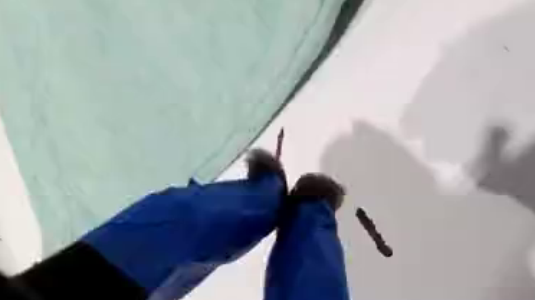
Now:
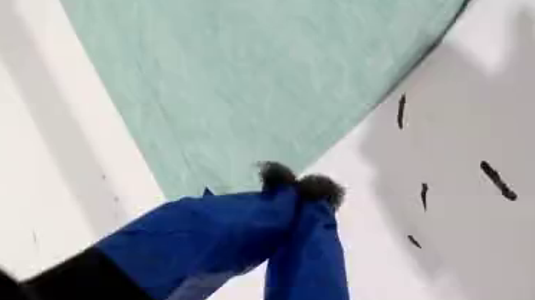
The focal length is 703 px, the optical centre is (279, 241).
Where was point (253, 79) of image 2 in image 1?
[136, 107]
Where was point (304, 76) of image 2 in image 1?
[184, 105]
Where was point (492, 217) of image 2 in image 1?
[369, 272]
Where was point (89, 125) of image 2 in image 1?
out of view
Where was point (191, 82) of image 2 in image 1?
[78, 109]
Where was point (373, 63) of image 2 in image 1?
[252, 92]
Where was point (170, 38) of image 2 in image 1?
[61, 60]
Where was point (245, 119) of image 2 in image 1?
[124, 151]
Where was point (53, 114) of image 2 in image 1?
out of view
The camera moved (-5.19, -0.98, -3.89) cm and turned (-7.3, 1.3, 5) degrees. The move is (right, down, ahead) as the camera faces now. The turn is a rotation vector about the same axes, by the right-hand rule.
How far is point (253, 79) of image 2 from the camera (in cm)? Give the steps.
Match in image 1: (136, 107)
Lens distortion: small
With the camera's turn undone = (136, 107) rotated by (7.3, -1.3, -5) degrees = (99, 25)
Disparity in x = 99 − 253 = -154 px
Pixels from centre = 99 − 279 = -180 px
Depth = (focal length × move right − pixels from centre × move ahead) / disparity = (703 × (-5.19) − (-180) × (-3.89)) / (-154) = (-3648.57 − 700.2) / (-154) = -4348.77 / (-154) = 28.2 cm
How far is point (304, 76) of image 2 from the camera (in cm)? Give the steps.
Match in image 1: (184, 105)
Lens distortion: small
With the camera's turn undone = (184, 105) rotated by (7.3, -1.3, -5) degrees = (148, 19)
Disparity in x = 148 − 304 = -156 px
Pixels from centre = 148 − 279 = -131 px
Depth = (focal length × move right − pixels from centre × move ahead) / disparity = (703 × (-5.19) − (-131) × (-3.89)) / (-156) = (-3648.57 − 509.59) / (-156) = -4158.16 / (-156) = 26.7 cm
